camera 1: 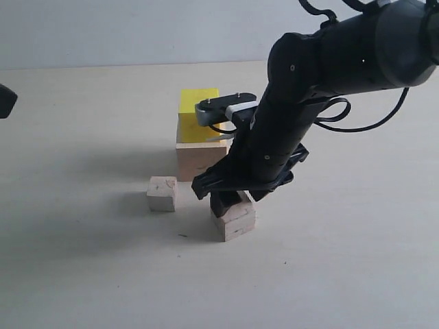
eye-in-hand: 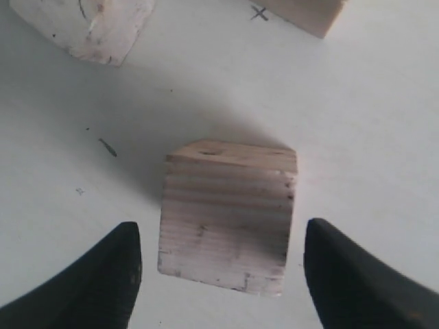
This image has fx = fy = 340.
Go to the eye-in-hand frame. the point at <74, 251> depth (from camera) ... 20.4 centimetres
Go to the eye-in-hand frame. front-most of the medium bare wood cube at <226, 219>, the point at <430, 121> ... The medium bare wood cube at <226, 219>
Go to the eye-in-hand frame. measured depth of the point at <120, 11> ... 14.9 centimetres
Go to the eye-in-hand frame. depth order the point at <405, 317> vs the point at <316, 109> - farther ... The point at <316, 109>
